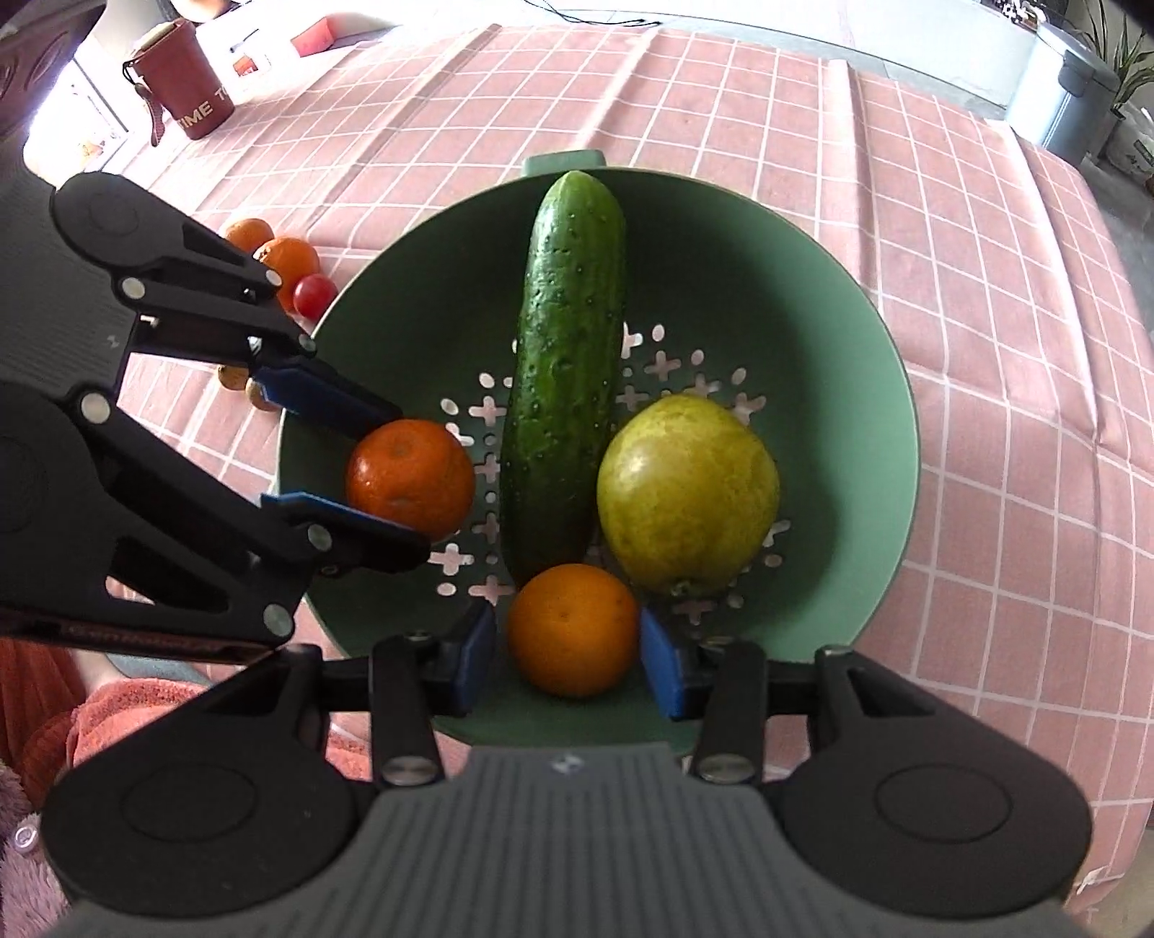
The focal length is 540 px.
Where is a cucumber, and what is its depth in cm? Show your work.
Pixel: (555, 441)
Edges: (515, 374), (615, 387)
Span in pixels = √((615 - 515)² + (387 - 374)²) = 101 px
Actual span ≈ 3.5 cm
Distance from the camera = focal length × actual span / span in pixels = 540 × 3.5 / 101 = 18.7 cm
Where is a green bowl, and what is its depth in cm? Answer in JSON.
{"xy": [763, 324], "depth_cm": 19.7}
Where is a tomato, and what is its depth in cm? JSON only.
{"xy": [314, 294], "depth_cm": 26.4}
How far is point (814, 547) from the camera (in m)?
0.172
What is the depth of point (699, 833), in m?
0.044
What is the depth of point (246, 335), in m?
0.130
